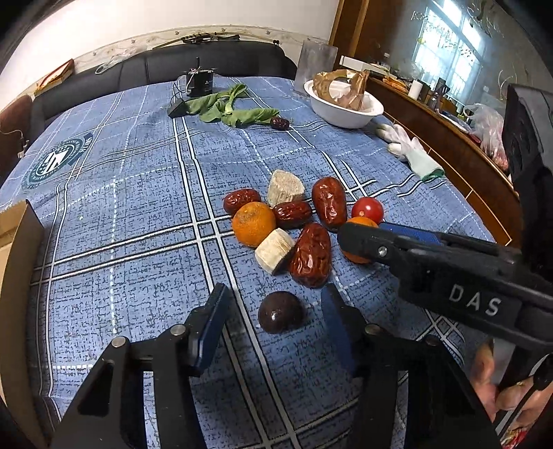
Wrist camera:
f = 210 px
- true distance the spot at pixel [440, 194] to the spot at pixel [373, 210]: 20.8cm
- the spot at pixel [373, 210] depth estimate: 16.0cm
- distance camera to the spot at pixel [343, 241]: 12.9cm
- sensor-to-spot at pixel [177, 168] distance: 18.3cm
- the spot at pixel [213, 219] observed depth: 15.9cm
